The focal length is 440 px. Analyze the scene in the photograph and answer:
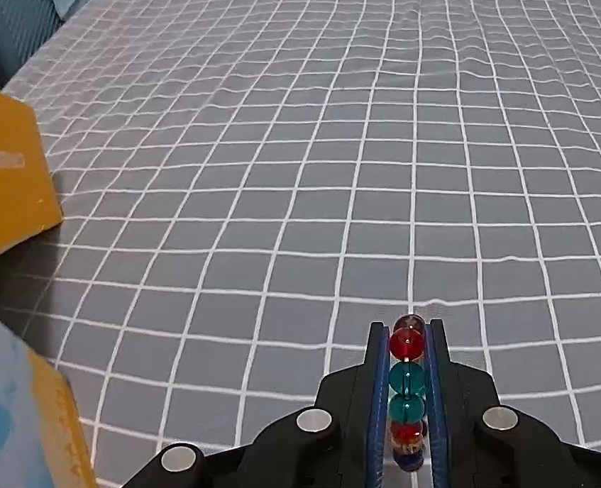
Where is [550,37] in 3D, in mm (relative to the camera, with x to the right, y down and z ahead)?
(383, -337, 556)

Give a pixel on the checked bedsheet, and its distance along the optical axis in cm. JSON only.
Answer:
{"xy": [408, 124], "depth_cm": 42.8}

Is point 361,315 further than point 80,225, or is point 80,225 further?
point 80,225

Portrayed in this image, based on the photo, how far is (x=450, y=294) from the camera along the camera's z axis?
11.28 inches

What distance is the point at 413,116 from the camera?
1.440 feet

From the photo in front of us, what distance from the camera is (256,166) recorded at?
1.334ft

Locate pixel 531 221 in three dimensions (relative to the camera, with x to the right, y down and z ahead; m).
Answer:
(0.187, -0.018, 0.320)

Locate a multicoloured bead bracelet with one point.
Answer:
(408, 386)

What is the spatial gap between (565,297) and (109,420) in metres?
0.325

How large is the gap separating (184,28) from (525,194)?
623mm

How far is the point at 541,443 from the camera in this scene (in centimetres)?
5.9

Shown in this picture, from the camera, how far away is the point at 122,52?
25.96 inches

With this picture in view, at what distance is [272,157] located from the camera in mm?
414

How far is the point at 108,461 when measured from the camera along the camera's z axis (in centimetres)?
23.5

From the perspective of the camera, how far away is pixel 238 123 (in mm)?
466

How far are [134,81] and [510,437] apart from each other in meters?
0.647

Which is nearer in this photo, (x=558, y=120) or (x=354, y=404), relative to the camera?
(x=354, y=404)

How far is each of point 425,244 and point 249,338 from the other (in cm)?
14.7

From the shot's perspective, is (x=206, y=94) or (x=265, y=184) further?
(x=206, y=94)
